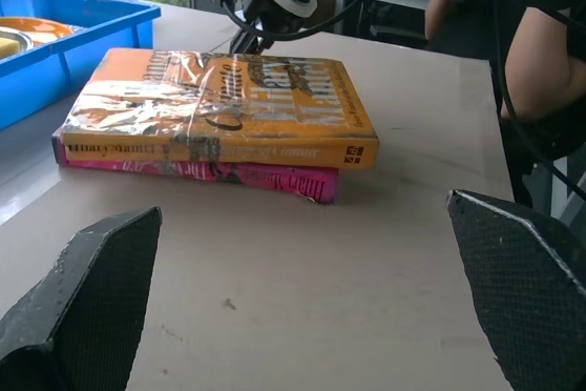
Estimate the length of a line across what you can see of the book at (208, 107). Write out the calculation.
True size ≈ 22.5 cm
Endpoints: (73, 104), (364, 112)
Size in the image = √((364 - 73)² + (112 - 104)²) = 291 px
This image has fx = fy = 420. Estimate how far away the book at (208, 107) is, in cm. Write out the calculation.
Distance = focal length · true size / size in the image = 420 · 22.5 / 291 = 32.5 cm
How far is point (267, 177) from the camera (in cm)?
30.7
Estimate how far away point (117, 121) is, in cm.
30.0
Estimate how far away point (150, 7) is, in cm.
50.9
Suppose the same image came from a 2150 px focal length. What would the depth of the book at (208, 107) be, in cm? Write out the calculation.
Distance = focal length · true size / size in the image = 2150 · 22.5 / 291 = 166.2 cm
